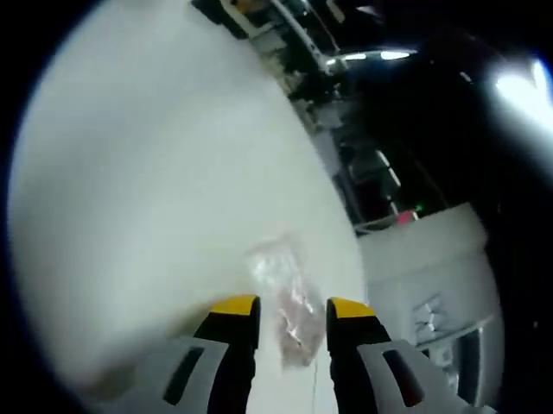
Prompt: How far does the camera sit from the resealable bag located at (x=285, y=297)?
Response: 0.175 m

Prompt: How far does the camera sit from the spot at pixel (x=240, y=260)?
Response: 0.135 m

Prompt: How far does the camera sit from the spot at pixel (x=146, y=289)?
Response: 0.064 m

Prompt: How far does the camera sit from the spot at pixel (x=217, y=157)?
Response: 0.142 m

Prompt: How far does the camera sit from the spot at pixel (x=331, y=197)?
Response: 0.578 m

Prompt: How far does the camera sit from the spot at pixel (x=263, y=136)?
Response: 0.238 m

